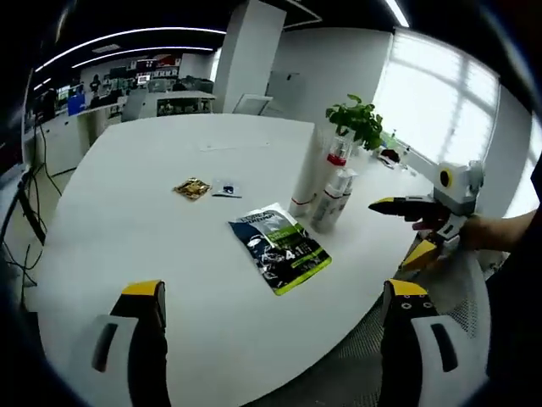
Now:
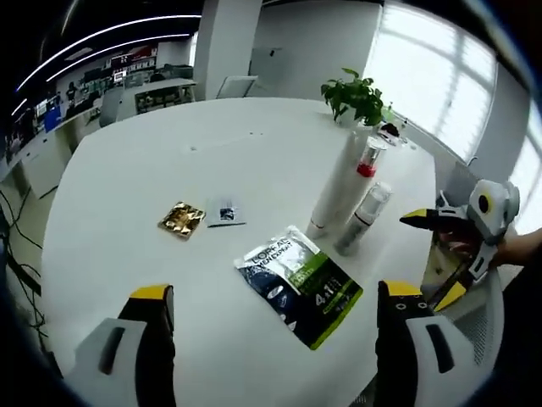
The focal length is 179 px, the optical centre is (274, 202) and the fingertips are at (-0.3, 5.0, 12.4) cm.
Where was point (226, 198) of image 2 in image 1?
[230, 180]
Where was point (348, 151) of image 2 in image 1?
[314, 139]
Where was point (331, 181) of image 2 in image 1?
[304, 163]
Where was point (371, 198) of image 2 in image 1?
[336, 177]
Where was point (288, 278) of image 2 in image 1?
[266, 235]
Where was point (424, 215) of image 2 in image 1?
[391, 201]
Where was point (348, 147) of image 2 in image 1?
[313, 136]
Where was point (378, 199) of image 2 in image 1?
[341, 177]
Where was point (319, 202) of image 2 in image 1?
[298, 182]
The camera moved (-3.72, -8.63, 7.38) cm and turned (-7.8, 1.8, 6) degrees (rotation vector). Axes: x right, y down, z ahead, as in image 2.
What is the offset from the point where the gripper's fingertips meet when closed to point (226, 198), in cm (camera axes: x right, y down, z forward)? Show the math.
In image 1: (230, 180)
Lens distortion: small
With the camera's turn undone = (230, 180) rotated by (7.8, -1.8, -6) degrees = (219, 160)
Parallax in y = 160 − 198 = -38 px
Pixels from centre = 160 − 202 = -42 px
Depth = (focal length × move down − pixels from centre × move ahead) ÷ parallax = (179 × (-8.63) − (-42) × 7.38) ÷ (-38) = (-1544.77 − (-309.96)) ÷ (-38) = -1234.81 ÷ (-38) = 32.5 cm
Right of the camera ≈ -9.0 cm
Down from the camera ≈ -0.7 cm
Offset = (right, down, depth) − fingertips = (-9.0, -0.7, 32.5) − (-0.3, 5.0, 12.4) = (-8.7, -5.7, 20.1) cm
Between the fingers? no
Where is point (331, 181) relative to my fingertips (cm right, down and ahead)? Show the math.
In image 1: (304, 163)
Lens distortion: small
With the camera's turn undone = (304, 163) rotated by (7.8, -1.8, -6) degrees = (294, 134)
Parallax in y = 134 − 181 = -47 px
Pixels from centre = 134 − 202 = -68 px
Depth = (focal length × move down − pixels from centre × move ahead) ÷ parallax = (179 × (-8.63) − (-68) × 7.38) ÷ (-47) = (-1544.77 − (-501.84)) ÷ (-47) = -1042.93 ÷ (-47) = 22.2 cm
Right of the camera ≈ 7.3 cm
Down from the camera ≈ -2.7 cm
Offset = (right, down, depth) − fingertips = (7.3, -2.7, 22.2) − (-0.3, 5.0, 12.4) = (7.6, -7.7, 9.8) cm
Between the fingers? no
